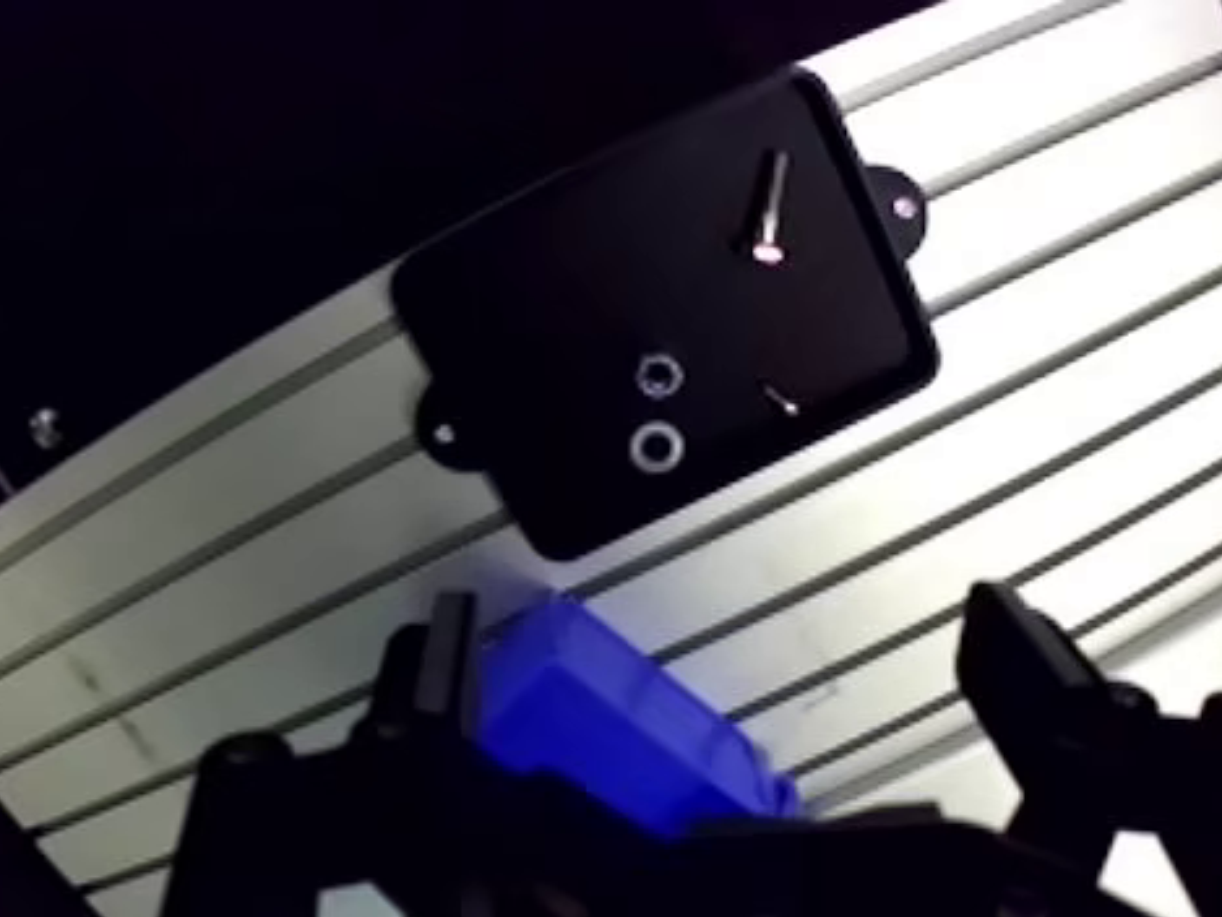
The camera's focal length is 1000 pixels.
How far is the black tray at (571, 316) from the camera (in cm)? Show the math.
Physical size ≈ 15.3 cm
Edges: (587, 158), (746, 475)
Size in the image = √((746 − 587)² + (475 − 158)²) = 355 px
Distance from the camera = focal length × physical size ÷ size in the image = 1000 × 15.3 ÷ 355 = 43.1 cm
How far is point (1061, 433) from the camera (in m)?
0.439
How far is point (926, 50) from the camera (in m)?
0.376
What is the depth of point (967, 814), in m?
0.514
